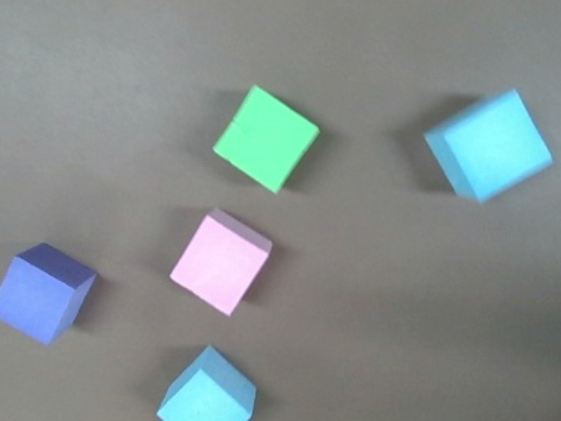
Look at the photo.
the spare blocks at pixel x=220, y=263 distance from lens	18 inches
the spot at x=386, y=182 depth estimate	20 inches
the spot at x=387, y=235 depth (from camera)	20 inches
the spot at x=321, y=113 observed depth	20 inches
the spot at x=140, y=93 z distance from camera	20 inches
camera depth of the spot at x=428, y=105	20 inches
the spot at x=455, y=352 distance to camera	21 inches
